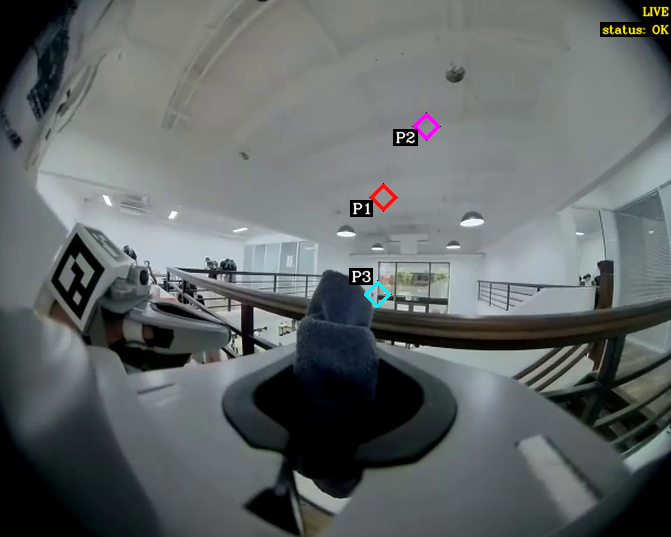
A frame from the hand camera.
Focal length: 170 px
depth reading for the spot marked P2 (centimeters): 201
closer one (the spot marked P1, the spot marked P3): spot marked P1
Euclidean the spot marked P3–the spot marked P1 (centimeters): 514
